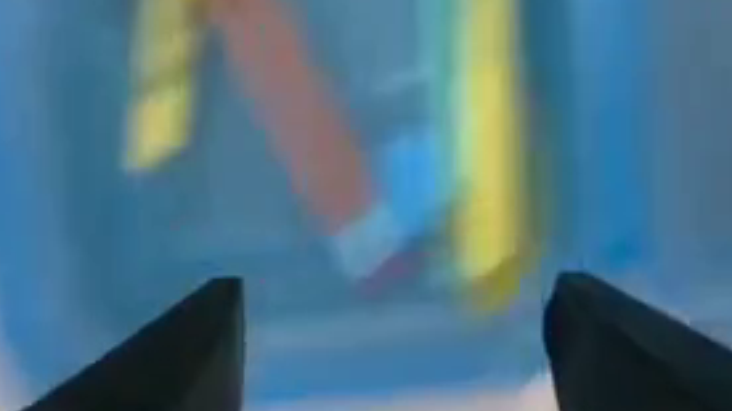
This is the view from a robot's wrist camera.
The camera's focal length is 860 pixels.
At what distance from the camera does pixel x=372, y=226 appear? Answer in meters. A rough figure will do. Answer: 0.22 m.
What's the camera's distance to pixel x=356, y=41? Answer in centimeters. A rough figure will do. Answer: 21 cm.
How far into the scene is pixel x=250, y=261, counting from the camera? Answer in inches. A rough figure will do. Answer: 9 in.
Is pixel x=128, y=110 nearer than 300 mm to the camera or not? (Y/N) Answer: Y.
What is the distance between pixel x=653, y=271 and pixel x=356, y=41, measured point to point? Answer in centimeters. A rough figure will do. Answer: 10 cm.
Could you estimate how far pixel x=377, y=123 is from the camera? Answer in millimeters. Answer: 219 mm.
